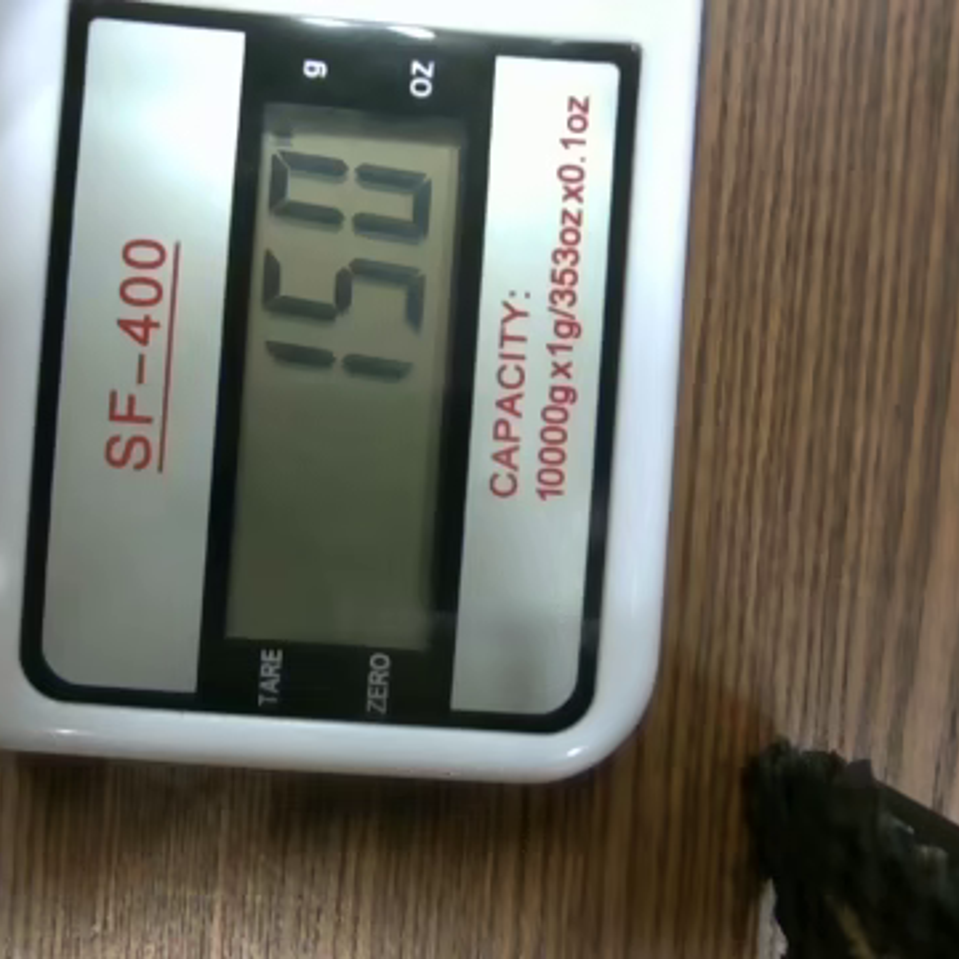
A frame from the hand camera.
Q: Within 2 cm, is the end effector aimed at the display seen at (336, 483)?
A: no
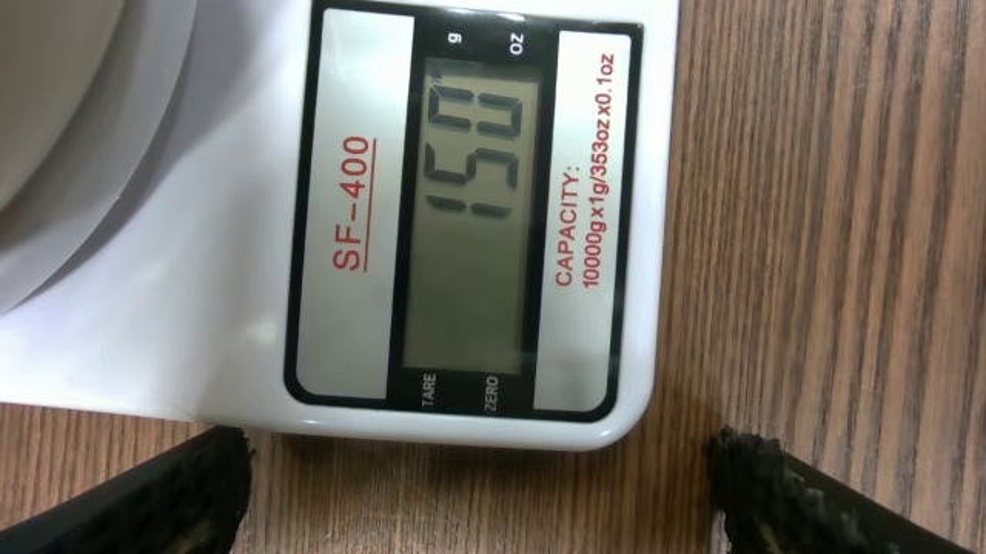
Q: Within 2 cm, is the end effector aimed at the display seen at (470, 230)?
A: no
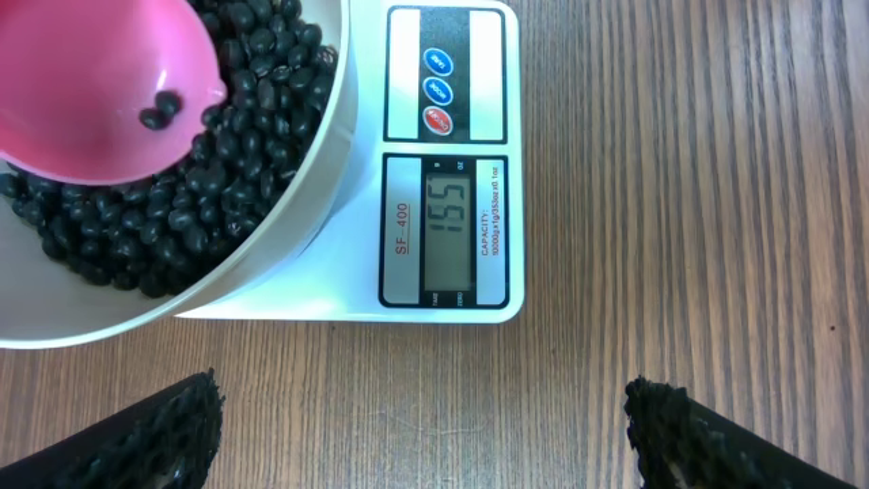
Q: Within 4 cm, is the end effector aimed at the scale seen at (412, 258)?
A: yes
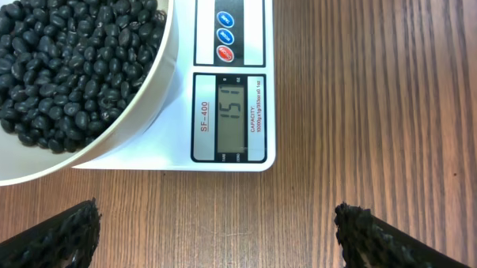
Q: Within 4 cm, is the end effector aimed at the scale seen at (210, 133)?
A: yes
